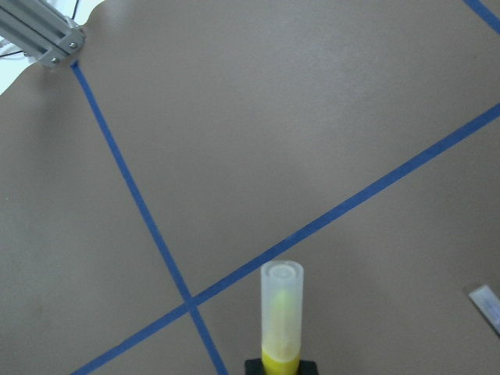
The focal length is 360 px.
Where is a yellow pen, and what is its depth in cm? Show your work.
Pixel: (281, 313)
Endpoints: (261, 317), (301, 317)
Size in pixels = 301 - 261 = 40 px
Actual size: about 1.7 cm
Distance from the camera = focal length * actual size / size in pixels = 360 * 1.7 / 40 = 15.3 cm
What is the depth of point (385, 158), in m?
0.332
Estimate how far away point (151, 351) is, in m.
0.370
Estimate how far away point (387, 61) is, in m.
0.347
